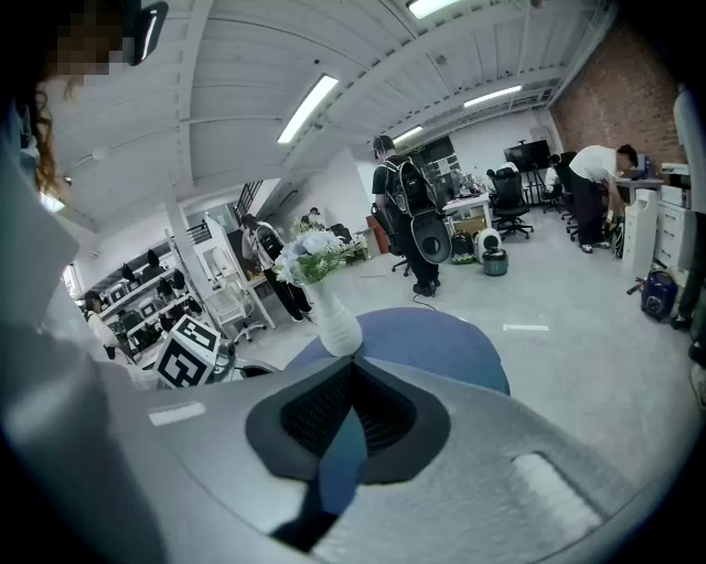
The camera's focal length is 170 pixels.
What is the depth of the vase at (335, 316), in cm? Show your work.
Actual span ≈ 8.3 cm
Endpoints: (316, 323), (351, 312)
Span in pixels = √((351 - 316)² + (323 - 312)²) = 37 px
Distance from the camera = focal length × actual span / span in pixels = 170 × 8.3 / 37 = 38.1 cm
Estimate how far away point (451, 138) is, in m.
3.304
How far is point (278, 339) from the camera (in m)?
1.879
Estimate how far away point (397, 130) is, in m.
2.990
